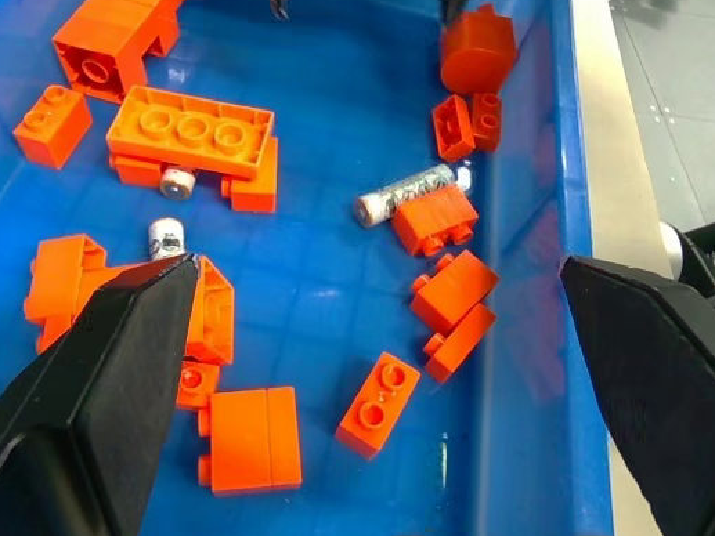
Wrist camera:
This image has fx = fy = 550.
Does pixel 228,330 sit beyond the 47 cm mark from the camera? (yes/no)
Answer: No.
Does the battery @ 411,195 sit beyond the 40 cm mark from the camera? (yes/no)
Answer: No.
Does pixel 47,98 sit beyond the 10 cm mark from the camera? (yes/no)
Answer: Yes.
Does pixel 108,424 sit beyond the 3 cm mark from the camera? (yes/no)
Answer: Yes.
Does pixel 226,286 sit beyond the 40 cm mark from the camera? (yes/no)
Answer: No.
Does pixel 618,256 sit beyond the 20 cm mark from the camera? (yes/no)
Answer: Yes.
